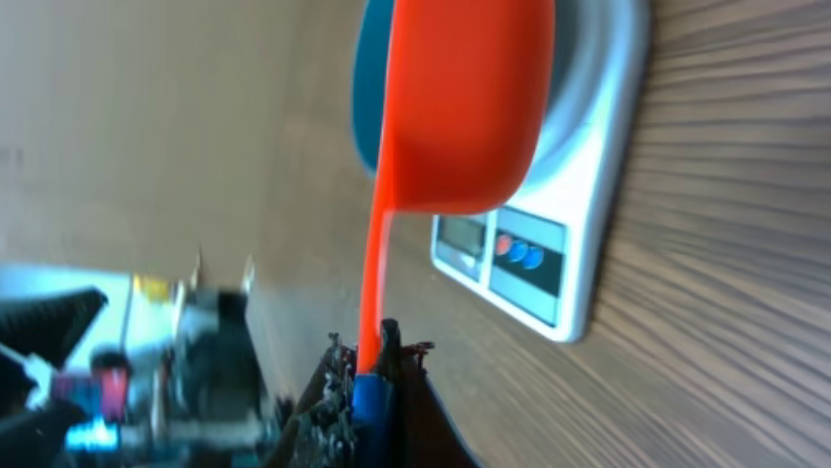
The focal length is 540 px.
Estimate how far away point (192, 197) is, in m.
1.044
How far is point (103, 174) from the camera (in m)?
0.968
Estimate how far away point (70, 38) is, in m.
0.897
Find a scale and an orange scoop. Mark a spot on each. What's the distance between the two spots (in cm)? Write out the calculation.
Scale: pixel (516, 253), depth ≈ 31.2 cm
Orange scoop: pixel (473, 35), depth ≈ 9.3 cm
Gap across the image ≈ 9.1 cm
Depth gap = 31.2 - 9.3 = 21.9 cm
Straight-line distance = √(gap across the image² + depth gap²) = √(9.1² + 21.9²) = 23.7 cm
